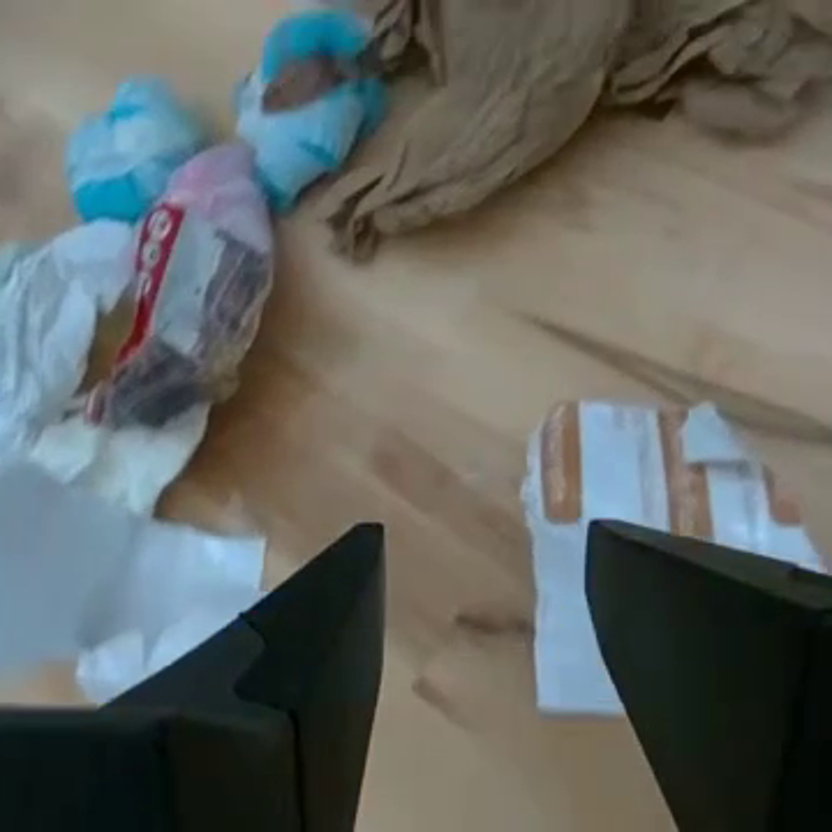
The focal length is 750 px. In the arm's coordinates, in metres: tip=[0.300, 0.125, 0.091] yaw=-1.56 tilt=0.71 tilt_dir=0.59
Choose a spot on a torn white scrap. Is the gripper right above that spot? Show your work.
Torn white scrap: at (652, 495)
Where the gripper would land: (613, 564)
Gap right in the picture ≈ 0.012 m
Gap up in the picture ≈ 0.017 m
Picture right, in the arm's axes = (cos(yaw), sin(yaw)) = (cos(-1.56), sin(-1.56)) = (0.011, -1.000)
Picture up, in the arm's axes = (-sin(yaw), cos(yaw)) = (1.000, 0.011)
Move = gap right · picture right + gap up · picture up = 0.012 · (0.011, -1.000) + 0.017 · (1.000, 0.011) = (0.017, -0.012) m
Goal = tip + move = (0.300, 0.125) + (0.017, -0.012) = (0.317, 0.113) m
Distance to move = √(0.017² + (-0.012)²) = 0.021 m
Lined up (within 0.02 m)? 0.021 ≥ 0.02, so no
